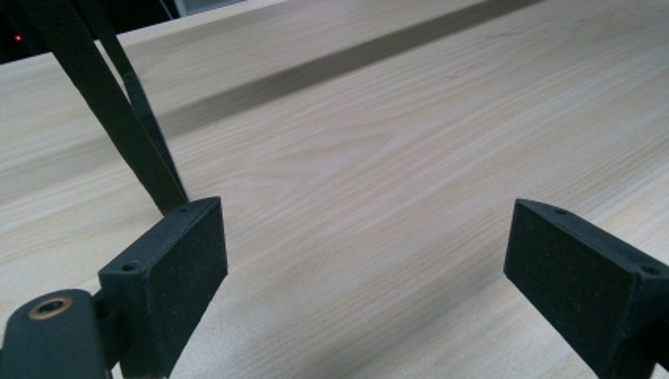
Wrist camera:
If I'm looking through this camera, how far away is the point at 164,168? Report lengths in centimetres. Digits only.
17.0
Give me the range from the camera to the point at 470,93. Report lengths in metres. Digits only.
0.280
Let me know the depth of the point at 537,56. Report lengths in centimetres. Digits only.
31.9
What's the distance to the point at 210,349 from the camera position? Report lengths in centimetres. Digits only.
15.2
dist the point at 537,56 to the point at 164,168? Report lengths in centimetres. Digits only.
33.3
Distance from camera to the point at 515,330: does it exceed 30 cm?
Nope
